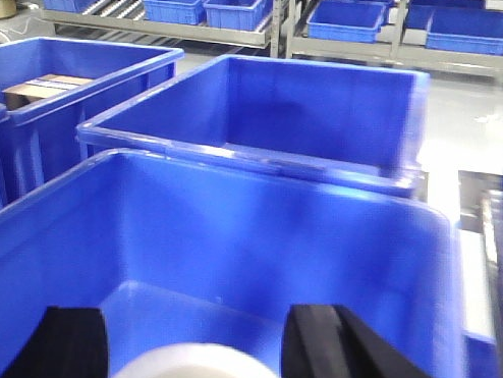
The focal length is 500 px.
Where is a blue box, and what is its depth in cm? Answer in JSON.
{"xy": [260, 111], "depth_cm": 91.5}
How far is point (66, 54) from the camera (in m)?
0.97
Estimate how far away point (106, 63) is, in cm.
94.2
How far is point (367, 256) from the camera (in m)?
0.44
